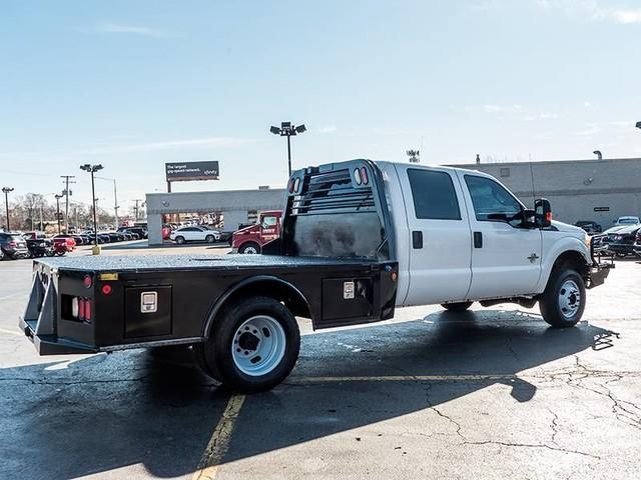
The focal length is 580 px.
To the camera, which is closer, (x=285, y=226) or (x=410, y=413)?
(x=410, y=413)

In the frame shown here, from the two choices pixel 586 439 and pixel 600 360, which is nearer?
pixel 586 439

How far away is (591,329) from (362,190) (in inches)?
167

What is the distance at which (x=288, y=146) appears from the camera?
104ft

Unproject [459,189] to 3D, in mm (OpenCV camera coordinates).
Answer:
(1707, -622, 7129)

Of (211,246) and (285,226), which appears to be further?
(211,246)

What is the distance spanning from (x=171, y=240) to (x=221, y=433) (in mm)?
52666

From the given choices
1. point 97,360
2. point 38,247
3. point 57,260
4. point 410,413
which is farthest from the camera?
point 38,247

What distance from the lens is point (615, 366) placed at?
20.2ft

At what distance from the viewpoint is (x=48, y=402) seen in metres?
5.21

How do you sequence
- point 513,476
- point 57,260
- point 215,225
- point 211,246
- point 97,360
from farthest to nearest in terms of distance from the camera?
point 215,225, point 211,246, point 97,360, point 57,260, point 513,476

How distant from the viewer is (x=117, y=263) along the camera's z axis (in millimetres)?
5379

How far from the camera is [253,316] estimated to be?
17.2 feet

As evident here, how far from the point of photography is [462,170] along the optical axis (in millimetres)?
7301

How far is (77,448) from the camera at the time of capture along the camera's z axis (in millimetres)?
4102

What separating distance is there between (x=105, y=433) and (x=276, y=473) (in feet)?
5.09

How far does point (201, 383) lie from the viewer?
5785mm

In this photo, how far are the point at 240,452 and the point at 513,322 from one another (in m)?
6.28

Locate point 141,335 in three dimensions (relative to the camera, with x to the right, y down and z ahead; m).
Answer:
(-1.41, 0.76, 4.58)

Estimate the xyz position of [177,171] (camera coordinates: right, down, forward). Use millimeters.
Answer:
(-19458, -9354, 79000)

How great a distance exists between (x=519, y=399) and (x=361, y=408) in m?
1.41

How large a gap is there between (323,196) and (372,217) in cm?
102

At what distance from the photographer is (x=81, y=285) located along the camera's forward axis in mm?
4523
